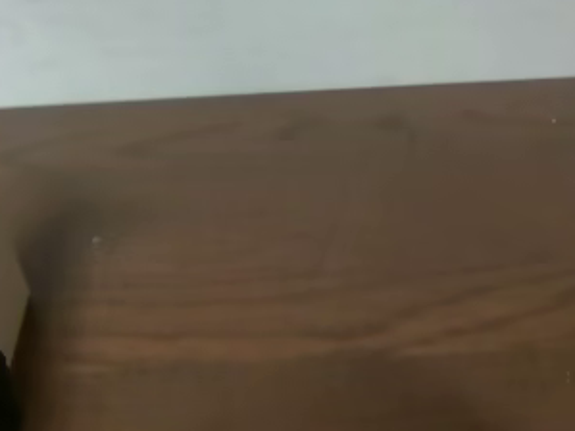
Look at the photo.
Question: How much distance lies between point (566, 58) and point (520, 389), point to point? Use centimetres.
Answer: 41.4 centimetres or so.

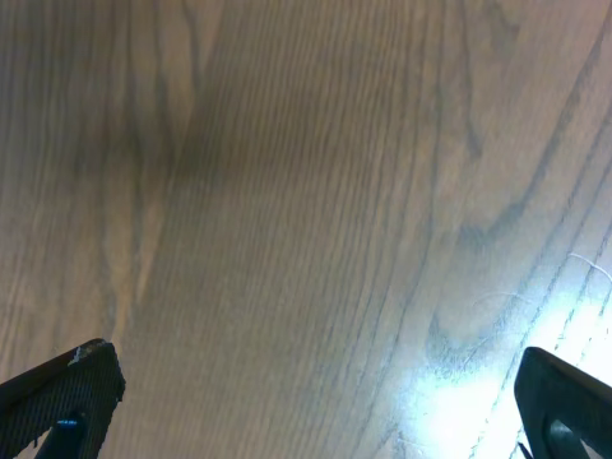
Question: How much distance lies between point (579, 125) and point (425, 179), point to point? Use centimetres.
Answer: 9.7 centimetres or so.

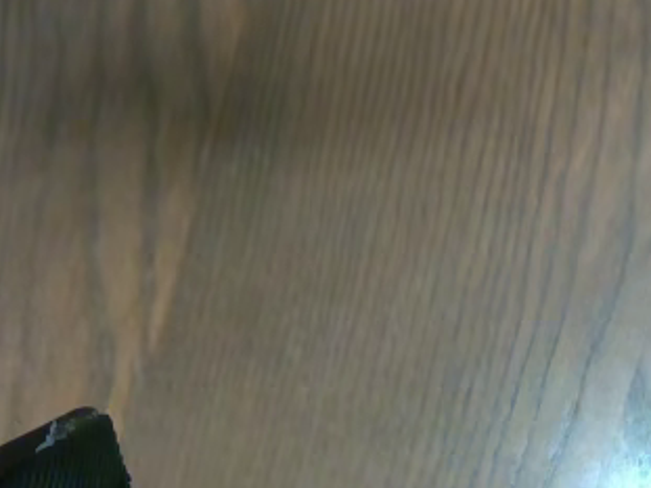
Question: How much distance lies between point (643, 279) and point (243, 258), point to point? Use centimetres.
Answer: 15.4 centimetres or so.

